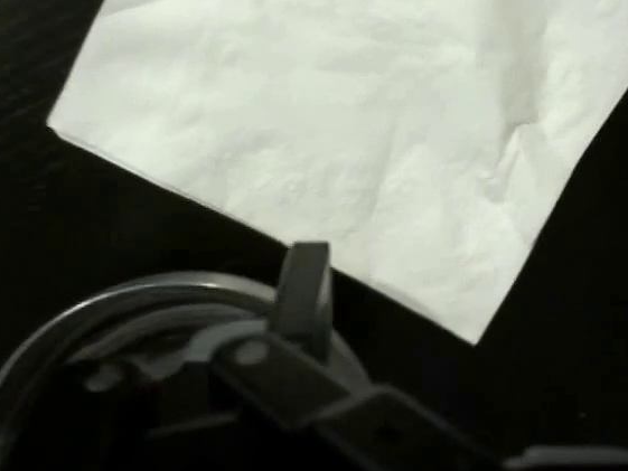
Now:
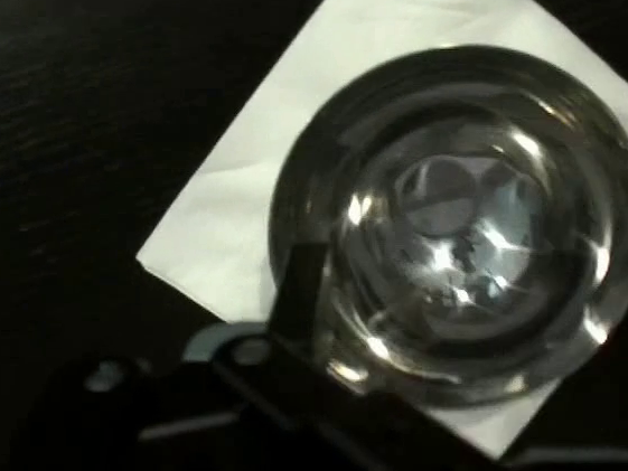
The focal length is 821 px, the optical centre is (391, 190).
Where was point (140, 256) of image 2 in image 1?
[52, 125]
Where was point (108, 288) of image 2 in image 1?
[22, 167]
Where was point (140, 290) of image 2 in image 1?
[59, 165]
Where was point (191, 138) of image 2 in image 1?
out of view
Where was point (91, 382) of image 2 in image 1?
on the gripper
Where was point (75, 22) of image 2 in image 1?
out of view
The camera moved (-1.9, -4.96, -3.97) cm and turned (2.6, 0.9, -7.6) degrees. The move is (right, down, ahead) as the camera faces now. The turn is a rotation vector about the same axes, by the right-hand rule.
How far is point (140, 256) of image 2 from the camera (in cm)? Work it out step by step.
Same point in image 1: (52, 125)
Lens distortion: small
With the camera's turn undone = (52, 125) rotated by (-2.6, -0.9, 7.6) degrees = (47, 117)
Parallax in y = 117 - 256 = -139 px
Pixels from centre = 117 - 190 = -73 px
Depth = (focal length * move down - pixels from centre * move ahead) / parallax = (821 * (-4.96) - (-73) * (-3.97)) / (-139) = (-4072.16 - 289.81) / (-139) = -4361.97 / (-139) = 31.4 cm
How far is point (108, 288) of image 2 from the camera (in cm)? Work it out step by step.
Same point in image 1: (22, 167)
Lens distortion: small
With the camera's turn undone = (22, 167) rotated by (-2.6, -0.9, 7.6) degrees = (11, 154)
Parallax in y = 154 - 288 = -134 px
Pixels from centre = 154 - 190 = -36 px
Depth = (focal length * move down - pixels from centre * move ahead) / parallax = (821 * (-4.96) - (-36) * (-3.97)) / (-134) = (-4072.16 - 142.92) / (-134) = -4215.08 / (-134) = 31.5 cm
